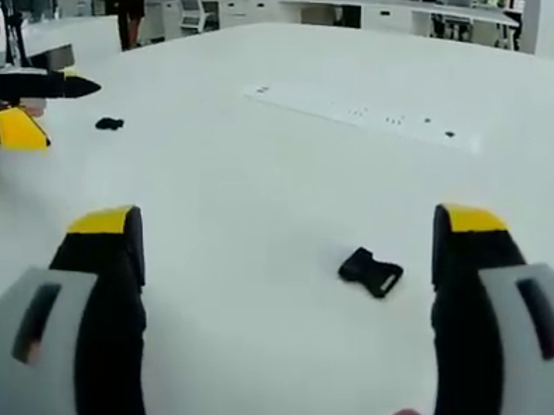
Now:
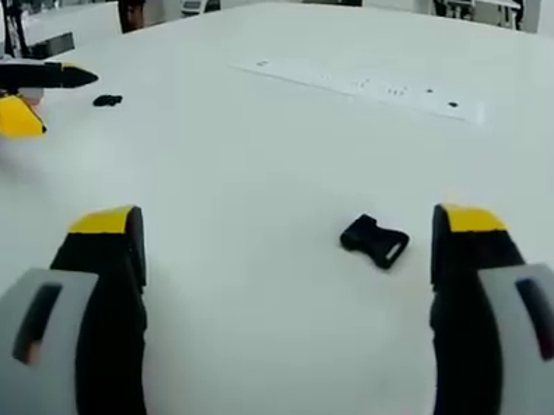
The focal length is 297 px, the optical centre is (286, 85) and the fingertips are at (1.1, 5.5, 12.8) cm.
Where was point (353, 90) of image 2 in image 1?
[351, 118]
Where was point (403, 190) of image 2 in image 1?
[398, 223]
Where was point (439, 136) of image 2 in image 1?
[435, 164]
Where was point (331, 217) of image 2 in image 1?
[329, 250]
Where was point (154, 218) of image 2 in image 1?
[152, 233]
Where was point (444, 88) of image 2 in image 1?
[441, 116]
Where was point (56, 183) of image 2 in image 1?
[58, 198]
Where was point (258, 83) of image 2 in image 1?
[257, 109]
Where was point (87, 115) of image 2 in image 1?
[90, 135]
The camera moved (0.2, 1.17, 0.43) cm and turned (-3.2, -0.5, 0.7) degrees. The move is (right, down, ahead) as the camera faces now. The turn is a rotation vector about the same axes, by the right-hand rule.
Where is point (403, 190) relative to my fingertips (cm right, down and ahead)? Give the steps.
Match in image 1: (398, 223)
Lens distortion: too large to triangulate
Estimated depth ≈ 15.9 cm
Right of the camera ≈ 7.0 cm
Down from the camera ≈ 6.3 cm
Offset = (right, down, depth) − fingertips = (7.0, 6.3, 15.9) − (1.1, 5.5, 12.8) = (5.9, 0.8, 3.1) cm
Is that point where the fingertips would close? no
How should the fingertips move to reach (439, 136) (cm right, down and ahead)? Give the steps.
Match in image 1: (435, 164)
Lens distortion: too large to triangulate
Estimated depth ≈ 20.8 cm
Right of the camera ≈ 12.0 cm
Down from the camera ≈ 4.0 cm
Offset = (right, down, depth) − fingertips = (12.0, 4.0, 20.8) − (1.1, 5.5, 12.8) = (10.9, -1.5, 8.0) cm
Is that point where the fingertips would close? no
